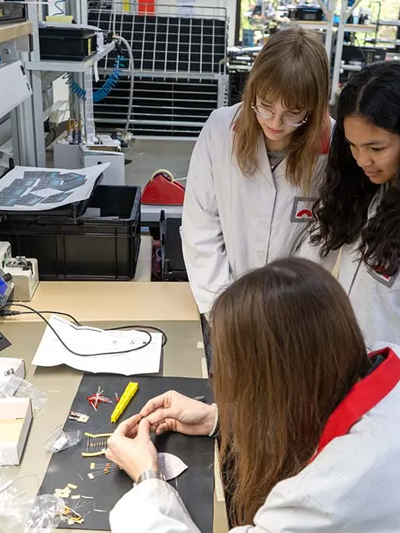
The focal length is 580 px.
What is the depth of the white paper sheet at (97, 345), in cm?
137.6
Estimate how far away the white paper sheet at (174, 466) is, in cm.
103.8
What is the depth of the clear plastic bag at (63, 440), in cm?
108.0
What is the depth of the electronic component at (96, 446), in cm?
107.3
